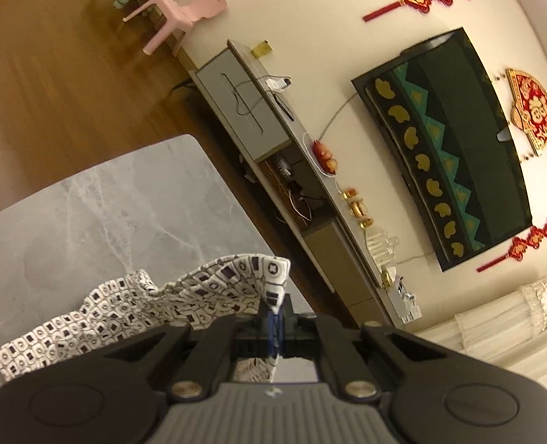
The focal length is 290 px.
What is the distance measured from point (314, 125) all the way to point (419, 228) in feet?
3.364

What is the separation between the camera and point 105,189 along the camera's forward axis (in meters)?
0.340

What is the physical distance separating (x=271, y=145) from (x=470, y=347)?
199.3cm

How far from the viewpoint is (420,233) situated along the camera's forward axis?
190.2 centimetres

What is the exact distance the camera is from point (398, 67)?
56.64 inches

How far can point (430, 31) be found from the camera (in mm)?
1357

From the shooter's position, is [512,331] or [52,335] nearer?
[52,335]

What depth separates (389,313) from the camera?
1812 millimetres

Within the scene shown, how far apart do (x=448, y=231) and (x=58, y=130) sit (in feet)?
7.257

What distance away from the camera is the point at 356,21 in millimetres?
1489

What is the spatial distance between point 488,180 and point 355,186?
93.4 centimetres

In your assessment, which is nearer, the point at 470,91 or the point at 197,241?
the point at 197,241

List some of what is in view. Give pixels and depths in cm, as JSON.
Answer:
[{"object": "grey marble table", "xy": [88, 212], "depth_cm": 30.3}, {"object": "patterned garment", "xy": [124, 314], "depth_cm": 26.6}]

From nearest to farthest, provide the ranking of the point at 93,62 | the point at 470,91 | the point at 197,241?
the point at 197,241 < the point at 93,62 < the point at 470,91

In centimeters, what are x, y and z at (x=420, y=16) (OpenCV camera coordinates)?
(92.6, -132.4, 133.4)

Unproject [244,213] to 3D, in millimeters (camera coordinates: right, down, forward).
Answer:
(-63, -18, 630)

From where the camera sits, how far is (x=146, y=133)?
4.061 ft

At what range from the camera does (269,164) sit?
1704mm
